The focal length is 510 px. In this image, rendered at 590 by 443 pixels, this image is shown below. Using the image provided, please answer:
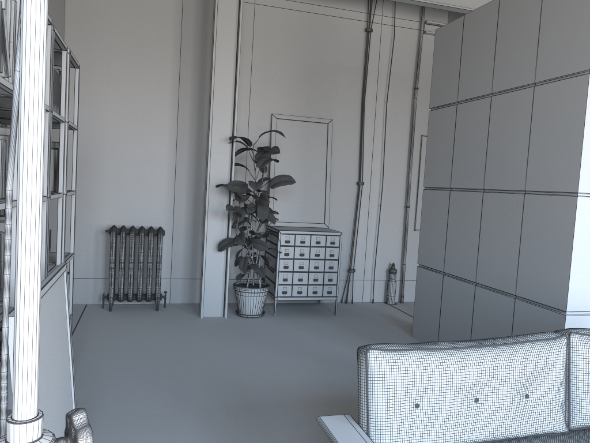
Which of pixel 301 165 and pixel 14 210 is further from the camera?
pixel 301 165

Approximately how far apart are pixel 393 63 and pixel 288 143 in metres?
1.86

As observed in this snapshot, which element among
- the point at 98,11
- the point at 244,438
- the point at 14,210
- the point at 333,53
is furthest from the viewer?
the point at 333,53

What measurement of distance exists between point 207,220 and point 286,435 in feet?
10.0

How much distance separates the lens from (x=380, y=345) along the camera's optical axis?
6.96 ft

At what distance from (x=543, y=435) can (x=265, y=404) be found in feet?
6.24

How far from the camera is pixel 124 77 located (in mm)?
5988

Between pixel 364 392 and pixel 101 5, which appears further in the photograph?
pixel 101 5

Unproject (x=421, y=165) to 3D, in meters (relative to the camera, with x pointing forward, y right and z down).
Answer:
(7.14, 1.77, -0.78)

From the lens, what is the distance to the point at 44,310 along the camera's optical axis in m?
1.89

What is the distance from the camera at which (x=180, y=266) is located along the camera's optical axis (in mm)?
6350

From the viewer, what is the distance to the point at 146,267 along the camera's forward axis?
624cm

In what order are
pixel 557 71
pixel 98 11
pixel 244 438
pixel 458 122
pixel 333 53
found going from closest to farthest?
pixel 244 438 < pixel 557 71 < pixel 458 122 < pixel 98 11 < pixel 333 53

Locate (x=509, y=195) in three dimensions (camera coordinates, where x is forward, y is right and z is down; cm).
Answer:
(411, 173, -21)

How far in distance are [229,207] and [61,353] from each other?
128 inches

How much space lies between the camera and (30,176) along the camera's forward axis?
0.43 metres

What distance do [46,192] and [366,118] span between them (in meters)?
5.05

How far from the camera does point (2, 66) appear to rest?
1704mm

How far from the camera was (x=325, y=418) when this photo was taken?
2138 millimetres

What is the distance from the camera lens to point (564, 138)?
3.59 meters

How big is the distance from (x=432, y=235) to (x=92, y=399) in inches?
135

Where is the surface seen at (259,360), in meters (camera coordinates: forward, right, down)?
(4.51, -0.31, 1.22)

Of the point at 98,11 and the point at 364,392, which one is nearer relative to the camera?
the point at 364,392
